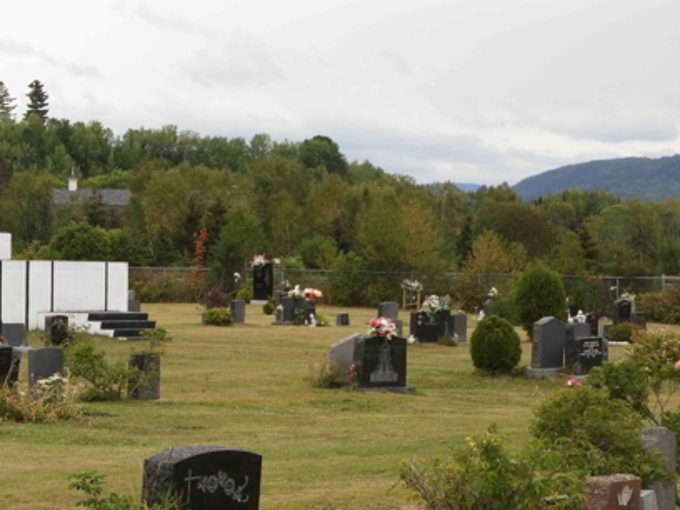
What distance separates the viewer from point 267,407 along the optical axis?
20.4 m

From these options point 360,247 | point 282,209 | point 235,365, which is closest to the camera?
point 235,365

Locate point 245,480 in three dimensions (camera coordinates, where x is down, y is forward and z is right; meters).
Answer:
(1.41, 7.53, -0.59)

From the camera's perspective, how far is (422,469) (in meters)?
9.28

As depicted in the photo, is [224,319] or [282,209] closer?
[224,319]

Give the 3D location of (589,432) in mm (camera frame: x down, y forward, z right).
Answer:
(1536, 10569, 2153)

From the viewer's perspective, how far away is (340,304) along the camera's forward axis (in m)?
57.5

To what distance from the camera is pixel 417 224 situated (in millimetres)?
58455

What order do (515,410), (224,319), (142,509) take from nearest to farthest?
1. (142,509)
2. (515,410)
3. (224,319)

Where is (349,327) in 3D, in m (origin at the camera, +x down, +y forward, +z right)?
(2.56, 42.85, 0.32)

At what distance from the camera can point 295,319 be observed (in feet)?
141

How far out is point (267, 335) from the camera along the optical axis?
3728cm

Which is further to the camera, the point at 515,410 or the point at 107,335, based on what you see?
the point at 107,335

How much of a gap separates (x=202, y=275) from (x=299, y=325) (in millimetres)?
19599

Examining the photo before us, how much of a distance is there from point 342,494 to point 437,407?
28.5ft

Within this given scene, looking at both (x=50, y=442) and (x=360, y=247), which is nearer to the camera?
(x=50, y=442)

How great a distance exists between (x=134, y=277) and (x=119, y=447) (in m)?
46.2

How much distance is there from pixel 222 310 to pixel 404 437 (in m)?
24.8

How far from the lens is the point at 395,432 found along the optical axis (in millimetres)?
17934

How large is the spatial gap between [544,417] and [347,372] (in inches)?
496

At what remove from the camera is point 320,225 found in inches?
3136

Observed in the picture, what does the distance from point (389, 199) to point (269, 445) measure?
63221mm

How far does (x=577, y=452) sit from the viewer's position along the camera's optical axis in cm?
992
